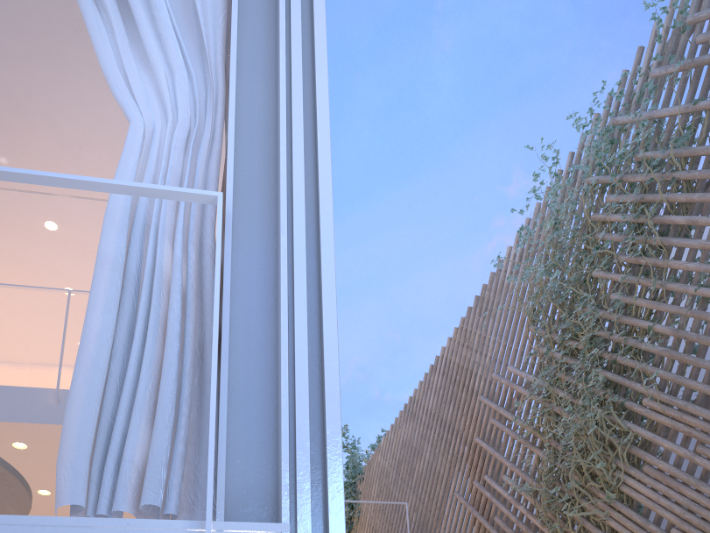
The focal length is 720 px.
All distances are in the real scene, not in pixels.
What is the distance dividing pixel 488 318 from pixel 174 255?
3.64 meters

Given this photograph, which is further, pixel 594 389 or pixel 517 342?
pixel 517 342

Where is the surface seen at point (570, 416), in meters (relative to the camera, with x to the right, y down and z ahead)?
(0.98, 0.64, 3.26)

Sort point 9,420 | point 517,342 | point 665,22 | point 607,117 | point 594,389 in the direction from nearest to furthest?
point 9,420 < point 594,389 < point 665,22 < point 607,117 < point 517,342

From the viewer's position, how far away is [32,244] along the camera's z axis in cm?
383

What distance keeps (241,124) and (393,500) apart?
15.7 ft

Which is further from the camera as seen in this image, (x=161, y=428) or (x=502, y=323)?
(x=502, y=323)

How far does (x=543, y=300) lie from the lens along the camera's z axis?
3886 mm

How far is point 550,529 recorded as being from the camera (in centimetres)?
317

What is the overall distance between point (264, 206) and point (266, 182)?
51 mm

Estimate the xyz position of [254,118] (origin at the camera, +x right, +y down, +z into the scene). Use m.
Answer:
(-0.17, -0.23, 1.40)

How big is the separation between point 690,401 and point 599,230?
1.00m

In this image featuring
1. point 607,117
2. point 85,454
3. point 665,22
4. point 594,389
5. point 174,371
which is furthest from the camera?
point 607,117

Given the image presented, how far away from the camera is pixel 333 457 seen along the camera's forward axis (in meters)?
0.91

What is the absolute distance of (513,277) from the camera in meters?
4.43

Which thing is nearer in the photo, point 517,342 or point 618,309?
point 618,309

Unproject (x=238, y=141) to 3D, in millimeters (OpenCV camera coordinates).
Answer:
(-192, -189, 1352)

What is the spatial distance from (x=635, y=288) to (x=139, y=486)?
9.07 feet

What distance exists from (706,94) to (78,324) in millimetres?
3262

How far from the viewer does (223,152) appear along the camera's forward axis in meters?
3.48

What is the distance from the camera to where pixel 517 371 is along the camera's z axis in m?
3.97

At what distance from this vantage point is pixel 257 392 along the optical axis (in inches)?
40.9

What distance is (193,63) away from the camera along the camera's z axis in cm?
158
